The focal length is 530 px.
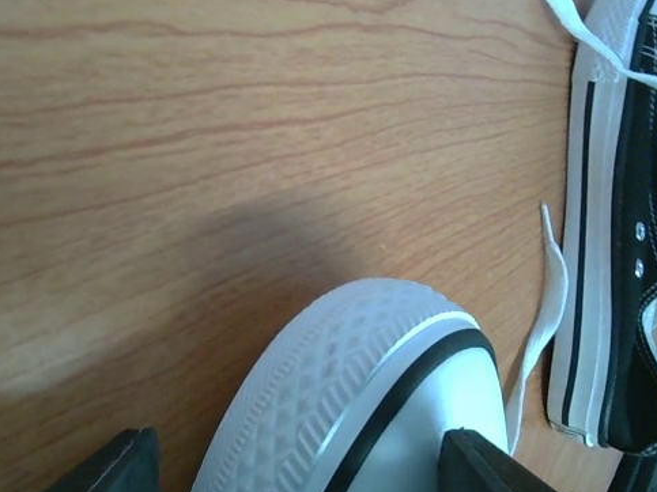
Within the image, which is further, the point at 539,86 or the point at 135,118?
the point at 539,86

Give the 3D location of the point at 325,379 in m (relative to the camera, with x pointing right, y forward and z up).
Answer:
(-0.001, 0.091, -0.023)

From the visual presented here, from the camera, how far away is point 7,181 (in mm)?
77

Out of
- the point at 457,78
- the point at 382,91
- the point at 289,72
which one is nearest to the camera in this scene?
the point at 289,72

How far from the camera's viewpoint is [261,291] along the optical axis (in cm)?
11.7

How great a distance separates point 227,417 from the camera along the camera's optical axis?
0.095m

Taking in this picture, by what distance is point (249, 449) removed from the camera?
87mm

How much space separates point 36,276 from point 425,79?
13.0 cm

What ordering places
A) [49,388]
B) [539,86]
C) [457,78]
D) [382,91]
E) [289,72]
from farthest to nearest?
[539,86] > [457,78] > [382,91] > [289,72] > [49,388]

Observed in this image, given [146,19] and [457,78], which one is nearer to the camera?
[146,19]

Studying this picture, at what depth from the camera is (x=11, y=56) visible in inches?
3.04

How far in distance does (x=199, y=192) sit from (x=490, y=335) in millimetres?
149

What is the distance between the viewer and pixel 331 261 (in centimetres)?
13.6

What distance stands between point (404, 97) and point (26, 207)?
113 mm

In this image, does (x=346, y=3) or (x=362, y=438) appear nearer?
(x=362, y=438)

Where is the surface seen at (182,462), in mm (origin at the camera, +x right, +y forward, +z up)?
(-29, 102, -43)

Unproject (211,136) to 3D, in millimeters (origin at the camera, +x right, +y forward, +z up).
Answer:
(-23, 106, 22)

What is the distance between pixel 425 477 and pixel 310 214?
64mm

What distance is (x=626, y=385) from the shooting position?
0.253 meters

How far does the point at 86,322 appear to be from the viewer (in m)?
0.087

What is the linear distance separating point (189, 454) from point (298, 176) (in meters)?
0.066

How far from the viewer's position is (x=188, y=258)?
0.102 metres

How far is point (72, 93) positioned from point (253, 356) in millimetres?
64
